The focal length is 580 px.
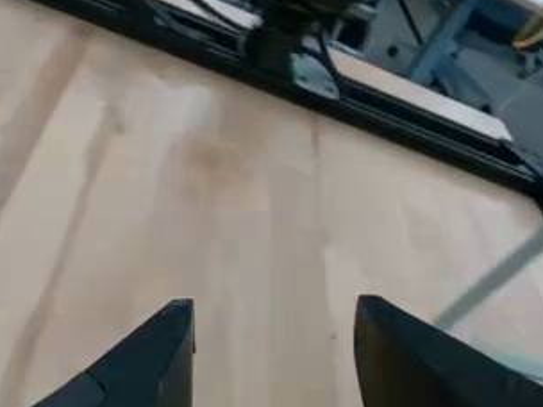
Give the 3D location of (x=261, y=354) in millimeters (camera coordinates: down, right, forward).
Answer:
(96, -7, 367)

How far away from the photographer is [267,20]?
1.944ft

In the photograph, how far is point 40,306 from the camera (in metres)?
0.318

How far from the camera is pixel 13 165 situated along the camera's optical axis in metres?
0.388

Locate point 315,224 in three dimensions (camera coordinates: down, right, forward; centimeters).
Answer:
(1.8, 3.5, 49.3)

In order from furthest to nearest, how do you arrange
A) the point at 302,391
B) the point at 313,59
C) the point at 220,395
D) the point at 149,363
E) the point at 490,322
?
1. the point at 313,59
2. the point at 490,322
3. the point at 302,391
4. the point at 220,395
5. the point at 149,363

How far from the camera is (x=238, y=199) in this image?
470mm

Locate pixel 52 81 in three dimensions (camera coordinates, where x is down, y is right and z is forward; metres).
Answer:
(-0.104, -0.186, 0.477)

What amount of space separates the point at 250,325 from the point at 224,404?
0.064 m

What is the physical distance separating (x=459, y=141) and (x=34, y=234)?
1.718 feet

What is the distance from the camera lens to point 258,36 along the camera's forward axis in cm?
60.2

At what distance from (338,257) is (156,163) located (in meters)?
0.165

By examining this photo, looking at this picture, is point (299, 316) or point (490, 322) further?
point (490, 322)

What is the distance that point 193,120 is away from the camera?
20.78 inches

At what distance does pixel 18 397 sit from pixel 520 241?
20.78 inches

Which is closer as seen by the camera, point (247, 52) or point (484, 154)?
point (247, 52)

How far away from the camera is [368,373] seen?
97mm

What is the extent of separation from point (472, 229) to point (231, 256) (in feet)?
0.971

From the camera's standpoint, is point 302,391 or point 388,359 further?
point 302,391

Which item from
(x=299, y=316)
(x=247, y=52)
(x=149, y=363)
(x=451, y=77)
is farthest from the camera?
(x=451, y=77)

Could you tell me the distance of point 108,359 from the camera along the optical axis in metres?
0.075

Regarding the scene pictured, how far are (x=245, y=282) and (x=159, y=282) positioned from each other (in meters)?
0.065

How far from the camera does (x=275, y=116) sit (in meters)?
0.596
